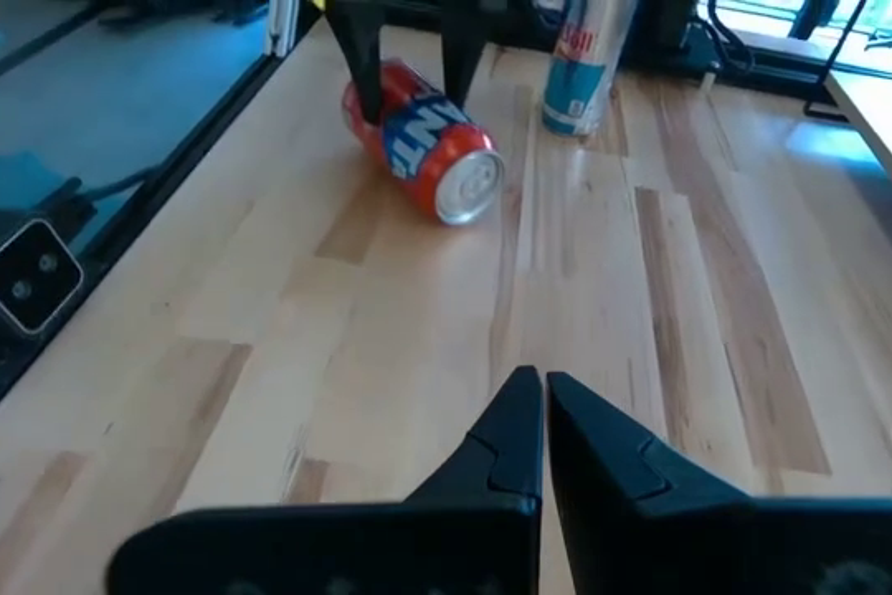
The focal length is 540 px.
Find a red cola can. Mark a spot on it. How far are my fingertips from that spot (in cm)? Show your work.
Where the fingertips would meet: pixel (555, 390), depth ≈ 10.9 cm
Red cola can: pixel (436, 151), depth ≈ 32.0 cm
Ahead = object depth − fingertip depth = 32.0 − 10.9 = 21.1 cm
Right of the fingertips ≈ -5.1 cm
Down from the fingertips ≈ -10.7 cm
Total distance = √(ahead² + right² + down²) = √(21.1² + (-5.1)² + (-10.7)²) = 24.2 cm
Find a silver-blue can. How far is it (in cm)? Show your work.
Pixel: (583, 66)
Edge pixels: (554, 55), (613, 71)
Size in pixels = √((613 − 554)² + (71 − 55)²) = 61 px
True size ≈ 4.8 cm
Depth = focal length × true size ÷ size in pixels = 540 × 4.8 ÷ 61 = 42.5 cm
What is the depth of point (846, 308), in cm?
36.7
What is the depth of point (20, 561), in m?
0.202
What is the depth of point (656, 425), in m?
0.283
